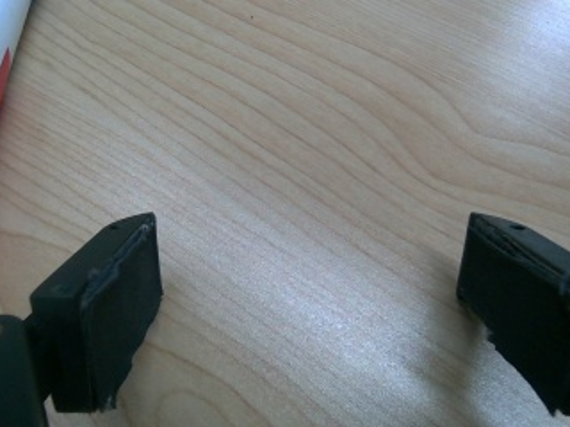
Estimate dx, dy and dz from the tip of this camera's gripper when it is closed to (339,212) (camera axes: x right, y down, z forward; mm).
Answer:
(10, -7, 3)

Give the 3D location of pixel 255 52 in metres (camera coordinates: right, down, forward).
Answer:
(-0.011, -0.062, 0.148)

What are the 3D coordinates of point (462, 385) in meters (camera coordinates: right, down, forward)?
(0.042, 0.041, 0.093)

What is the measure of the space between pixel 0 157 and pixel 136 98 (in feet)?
0.156

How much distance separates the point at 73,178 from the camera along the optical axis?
0.120 metres

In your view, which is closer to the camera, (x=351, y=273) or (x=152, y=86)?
(x=351, y=273)

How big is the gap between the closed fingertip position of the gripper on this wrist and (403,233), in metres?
0.028

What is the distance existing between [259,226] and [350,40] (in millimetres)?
89

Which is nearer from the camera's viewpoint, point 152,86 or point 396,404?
point 396,404

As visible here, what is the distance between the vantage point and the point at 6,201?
115mm

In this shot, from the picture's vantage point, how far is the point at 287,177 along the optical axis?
4.77 inches

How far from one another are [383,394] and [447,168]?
0.233 feet

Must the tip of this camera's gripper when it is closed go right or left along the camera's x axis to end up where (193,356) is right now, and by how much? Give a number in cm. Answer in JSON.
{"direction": "left", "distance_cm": 2.9}

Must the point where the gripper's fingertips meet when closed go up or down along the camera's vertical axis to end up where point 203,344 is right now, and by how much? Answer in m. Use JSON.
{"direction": "down", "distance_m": 0.026}

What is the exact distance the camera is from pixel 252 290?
0.104 metres

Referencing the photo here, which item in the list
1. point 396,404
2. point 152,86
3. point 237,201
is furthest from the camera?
point 152,86

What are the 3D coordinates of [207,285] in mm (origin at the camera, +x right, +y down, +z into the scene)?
(-21, 19, 104)

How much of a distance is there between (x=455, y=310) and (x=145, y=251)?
0.258ft

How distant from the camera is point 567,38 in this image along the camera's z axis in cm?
15.4

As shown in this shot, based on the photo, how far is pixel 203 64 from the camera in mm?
144

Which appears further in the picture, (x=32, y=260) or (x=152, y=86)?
(x=152, y=86)

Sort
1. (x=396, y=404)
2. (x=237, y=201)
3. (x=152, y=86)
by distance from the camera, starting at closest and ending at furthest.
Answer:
(x=396, y=404)
(x=237, y=201)
(x=152, y=86)

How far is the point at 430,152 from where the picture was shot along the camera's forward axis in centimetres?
12.7

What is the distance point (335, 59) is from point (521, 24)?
79mm

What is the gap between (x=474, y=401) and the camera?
0.092 meters

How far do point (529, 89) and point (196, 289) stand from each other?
0.440 feet

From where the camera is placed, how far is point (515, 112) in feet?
0.443
